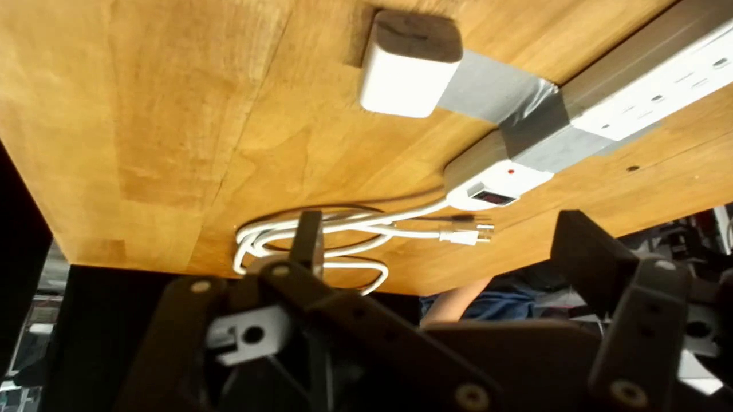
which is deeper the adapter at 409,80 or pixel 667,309 Probably the adapter at 409,80.
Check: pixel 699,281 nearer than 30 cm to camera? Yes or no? yes
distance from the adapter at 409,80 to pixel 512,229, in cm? Straight line: 30.8 cm.
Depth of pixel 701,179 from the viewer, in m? Estimated at 0.356 m.
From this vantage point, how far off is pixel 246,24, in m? Its depth is about 0.198 m.
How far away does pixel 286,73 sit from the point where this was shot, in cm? Around 22.9 cm.
